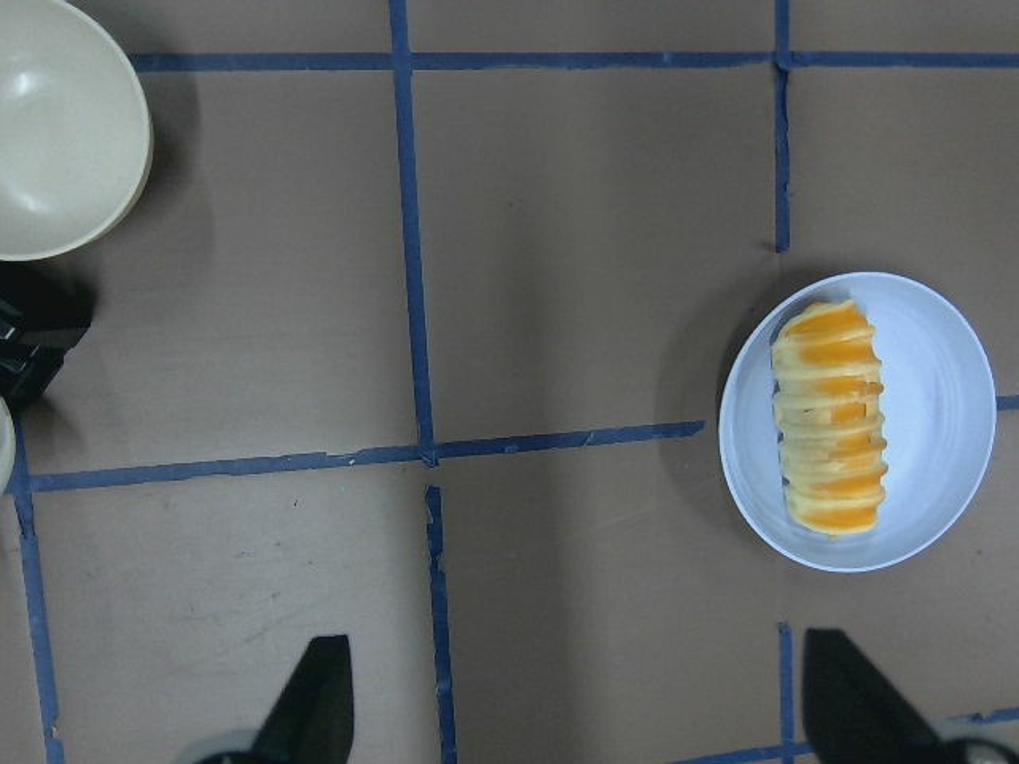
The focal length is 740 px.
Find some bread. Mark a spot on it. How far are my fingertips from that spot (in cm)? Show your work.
Where the fingertips would meet: at (571, 649), depth ~ 16.0 cm
Bread: at (830, 417), depth ~ 45.9 cm
Forward = object depth - fingertip depth = 45.9 - 16.0 = 29.9 cm
Right of the fingertips ~ 18.4 cm
Down from the fingertips ~ -3.7 cm
Straight-line distance = sqrt(forward**2 + right**2 + down**2) = sqrt(29.9**2 + 18.4**2 + (-3.7)**2) = 35.3 cm
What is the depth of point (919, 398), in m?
0.516
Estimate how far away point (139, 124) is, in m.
0.393
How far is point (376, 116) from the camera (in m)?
0.445
